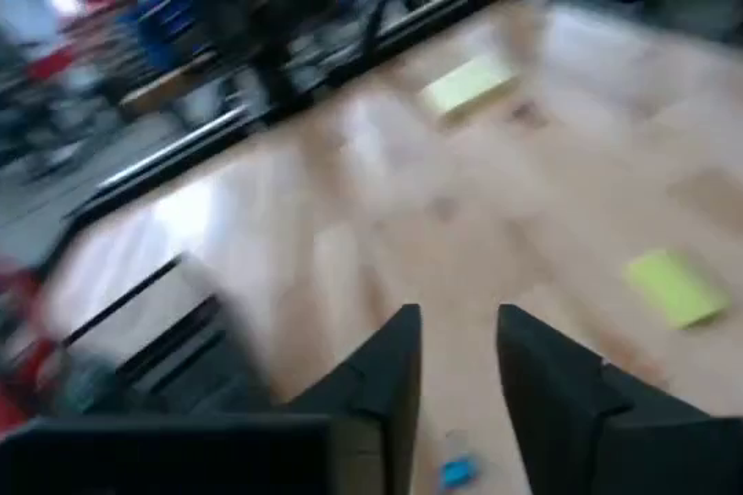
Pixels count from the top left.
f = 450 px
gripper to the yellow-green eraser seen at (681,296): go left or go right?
Easy: right.
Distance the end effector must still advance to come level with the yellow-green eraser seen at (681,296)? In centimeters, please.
It's 10.1 cm.
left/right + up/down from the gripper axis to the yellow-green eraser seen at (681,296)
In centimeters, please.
Move 11.5 cm to the right and 4.0 cm down.
